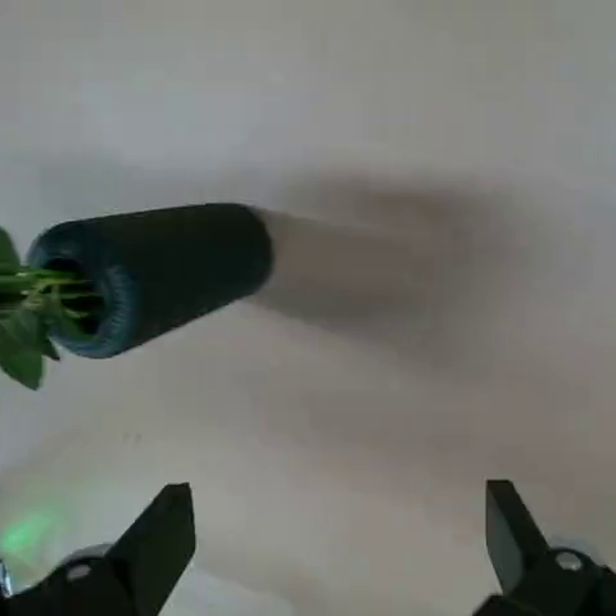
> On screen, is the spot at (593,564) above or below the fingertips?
Below
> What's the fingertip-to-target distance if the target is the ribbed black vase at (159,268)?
About 25.2 centimeters
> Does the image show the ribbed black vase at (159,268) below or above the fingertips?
Above
